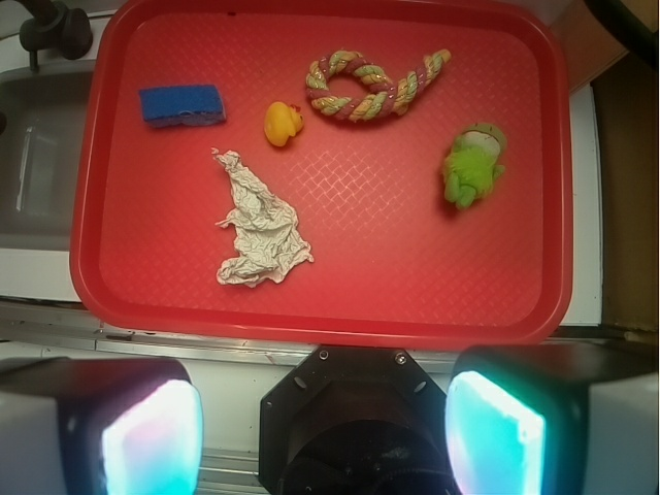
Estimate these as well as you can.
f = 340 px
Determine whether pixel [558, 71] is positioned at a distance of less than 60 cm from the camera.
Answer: yes
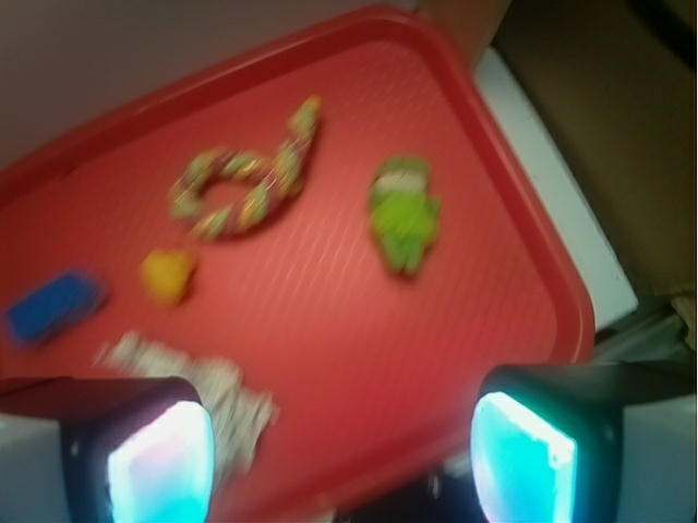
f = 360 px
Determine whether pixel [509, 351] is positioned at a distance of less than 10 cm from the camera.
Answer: no
